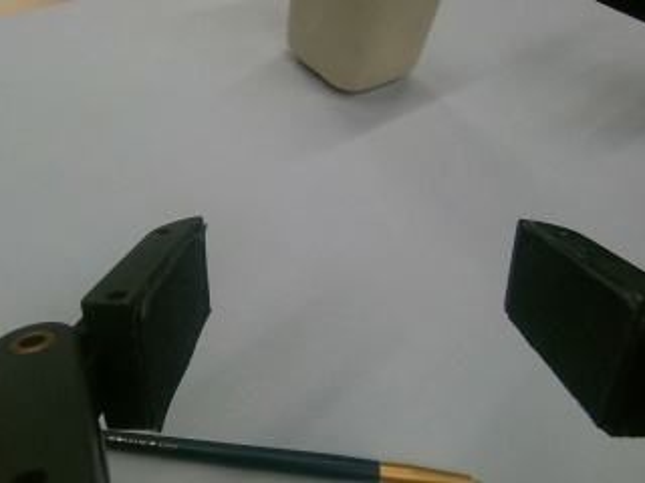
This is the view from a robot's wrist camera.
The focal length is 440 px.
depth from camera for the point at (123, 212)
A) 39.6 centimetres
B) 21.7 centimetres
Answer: B)
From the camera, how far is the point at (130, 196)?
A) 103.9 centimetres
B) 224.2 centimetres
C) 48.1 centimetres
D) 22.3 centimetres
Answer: D)
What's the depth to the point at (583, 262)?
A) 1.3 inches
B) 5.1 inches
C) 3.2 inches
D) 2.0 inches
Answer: C)
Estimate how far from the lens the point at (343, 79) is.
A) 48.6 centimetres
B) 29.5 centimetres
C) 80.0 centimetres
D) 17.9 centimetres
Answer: B)
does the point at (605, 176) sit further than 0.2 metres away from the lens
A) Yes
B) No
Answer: A)
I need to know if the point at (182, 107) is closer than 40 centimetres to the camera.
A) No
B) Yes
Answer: B)
